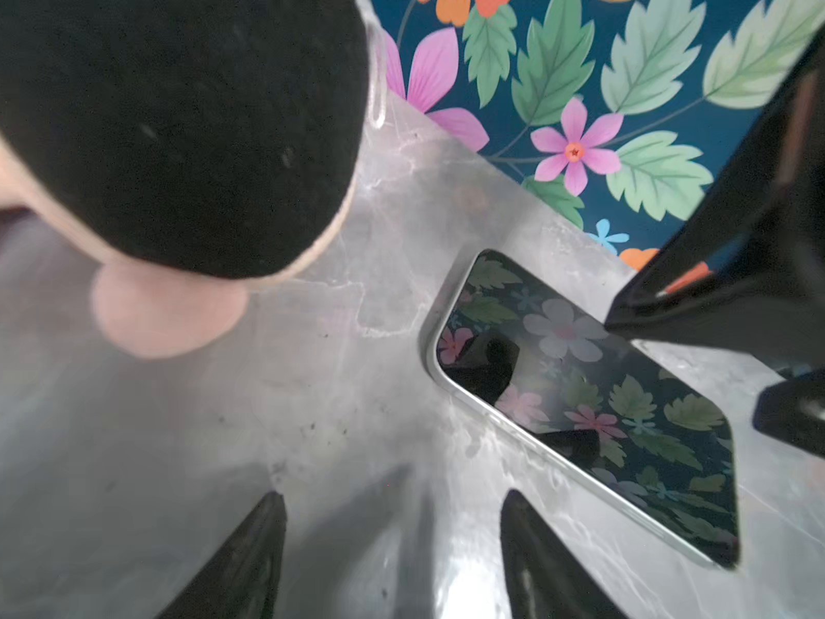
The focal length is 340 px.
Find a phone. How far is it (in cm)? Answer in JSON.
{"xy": [524, 357], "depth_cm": 14.4}
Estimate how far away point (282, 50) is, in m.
0.067
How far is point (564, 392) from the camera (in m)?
0.143
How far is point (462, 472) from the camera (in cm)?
12.5
